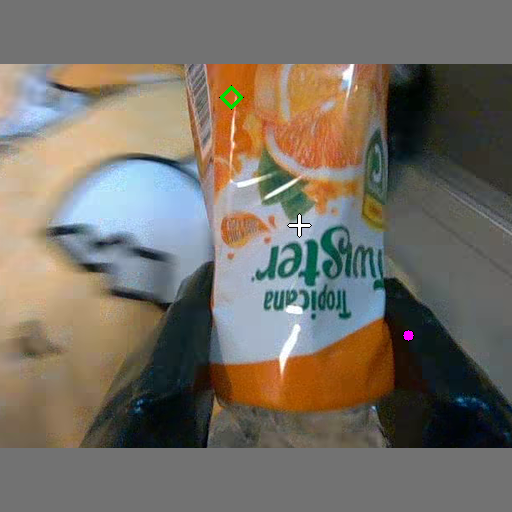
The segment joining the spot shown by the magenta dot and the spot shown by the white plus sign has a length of 0.03 meters.
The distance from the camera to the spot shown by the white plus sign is 0.06 meters.
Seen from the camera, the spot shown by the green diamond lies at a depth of 0.07 meters.
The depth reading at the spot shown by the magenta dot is 0.06 meters.
